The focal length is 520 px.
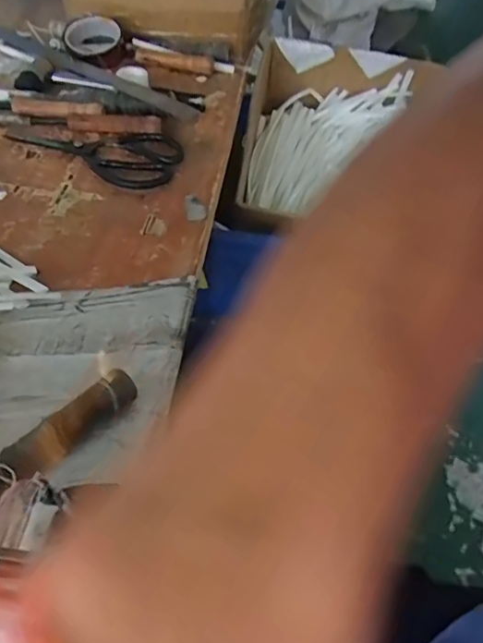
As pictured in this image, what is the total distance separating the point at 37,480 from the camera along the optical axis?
25.2 centimetres

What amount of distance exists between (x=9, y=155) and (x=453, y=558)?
1.150 meters

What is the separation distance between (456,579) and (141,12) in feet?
4.185

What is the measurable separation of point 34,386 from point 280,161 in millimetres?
611

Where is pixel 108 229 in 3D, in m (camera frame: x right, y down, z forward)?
(-0.148, -0.102, 0.574)

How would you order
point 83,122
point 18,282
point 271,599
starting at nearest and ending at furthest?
point 271,599, point 18,282, point 83,122

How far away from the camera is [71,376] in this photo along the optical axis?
0.438 meters

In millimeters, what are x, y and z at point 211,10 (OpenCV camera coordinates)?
(-53, -537, 889)

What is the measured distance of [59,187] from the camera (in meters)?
0.621

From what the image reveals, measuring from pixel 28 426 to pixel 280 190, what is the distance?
0.601m

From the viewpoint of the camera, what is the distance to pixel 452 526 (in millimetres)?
1177

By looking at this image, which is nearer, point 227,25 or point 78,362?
point 78,362

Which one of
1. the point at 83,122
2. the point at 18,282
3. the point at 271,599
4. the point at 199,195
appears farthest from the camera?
the point at 83,122

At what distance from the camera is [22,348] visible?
0.455 m

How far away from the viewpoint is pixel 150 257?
54.8cm

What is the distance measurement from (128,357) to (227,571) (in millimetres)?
378

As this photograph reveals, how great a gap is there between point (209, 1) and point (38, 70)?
0.321 metres

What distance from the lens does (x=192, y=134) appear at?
752 mm

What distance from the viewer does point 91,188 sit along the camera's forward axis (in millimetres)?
627

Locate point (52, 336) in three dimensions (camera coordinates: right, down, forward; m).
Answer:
(-0.170, 0.014, 0.467)

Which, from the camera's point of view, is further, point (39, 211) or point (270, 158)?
point (270, 158)

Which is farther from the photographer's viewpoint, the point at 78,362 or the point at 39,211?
the point at 39,211

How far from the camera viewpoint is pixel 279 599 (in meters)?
0.090
